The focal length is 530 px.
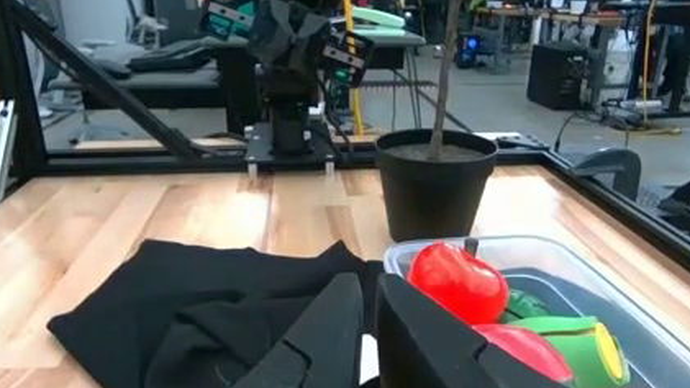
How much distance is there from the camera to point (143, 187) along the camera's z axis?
68.3 centimetres

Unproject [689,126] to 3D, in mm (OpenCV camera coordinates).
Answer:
(2537, -494, 4015)

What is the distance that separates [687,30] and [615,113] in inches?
28.52

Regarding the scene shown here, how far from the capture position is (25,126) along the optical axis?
681 millimetres

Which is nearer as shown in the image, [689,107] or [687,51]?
[687,51]

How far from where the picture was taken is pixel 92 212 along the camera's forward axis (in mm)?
607

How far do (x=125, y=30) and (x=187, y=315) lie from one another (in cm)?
475.6

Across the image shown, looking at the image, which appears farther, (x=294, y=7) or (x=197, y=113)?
(x=197, y=113)

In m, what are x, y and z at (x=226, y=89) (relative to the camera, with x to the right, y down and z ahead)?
(-0.244, -0.215, 1.087)

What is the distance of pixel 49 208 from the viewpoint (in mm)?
611

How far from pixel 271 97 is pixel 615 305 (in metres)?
0.530

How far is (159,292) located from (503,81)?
5372 millimetres

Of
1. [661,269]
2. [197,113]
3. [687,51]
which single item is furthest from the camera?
[687,51]

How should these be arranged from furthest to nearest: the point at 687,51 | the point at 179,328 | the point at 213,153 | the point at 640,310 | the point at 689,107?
the point at 689,107
the point at 687,51
the point at 213,153
the point at 179,328
the point at 640,310

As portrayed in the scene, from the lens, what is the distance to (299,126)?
0.743 meters

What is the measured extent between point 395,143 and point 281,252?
174 mm

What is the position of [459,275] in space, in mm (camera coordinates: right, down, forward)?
(60, 43, 281)

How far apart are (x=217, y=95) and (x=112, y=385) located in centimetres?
85.8

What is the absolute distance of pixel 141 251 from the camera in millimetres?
510

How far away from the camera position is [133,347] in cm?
36.3

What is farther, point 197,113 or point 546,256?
point 197,113

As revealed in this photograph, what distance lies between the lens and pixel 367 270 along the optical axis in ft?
1.555

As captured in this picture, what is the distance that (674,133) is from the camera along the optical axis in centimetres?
387.7
